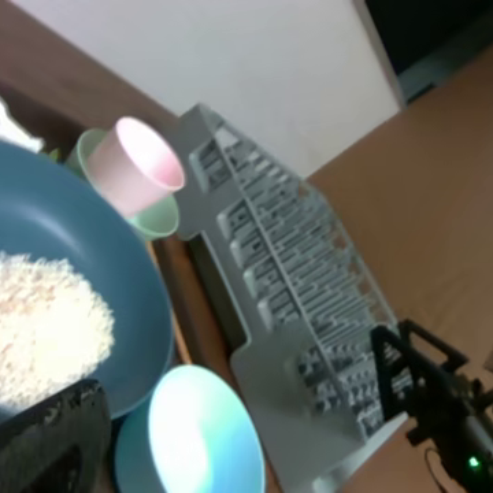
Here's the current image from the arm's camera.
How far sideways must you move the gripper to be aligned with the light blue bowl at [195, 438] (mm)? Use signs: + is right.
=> -87
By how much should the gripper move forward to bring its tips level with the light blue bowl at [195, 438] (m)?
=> 0.188
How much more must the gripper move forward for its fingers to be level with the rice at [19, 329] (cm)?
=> 16.3
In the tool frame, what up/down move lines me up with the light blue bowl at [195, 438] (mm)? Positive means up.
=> -230
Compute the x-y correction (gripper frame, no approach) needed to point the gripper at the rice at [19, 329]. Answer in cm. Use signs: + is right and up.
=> -18.3, -10.2
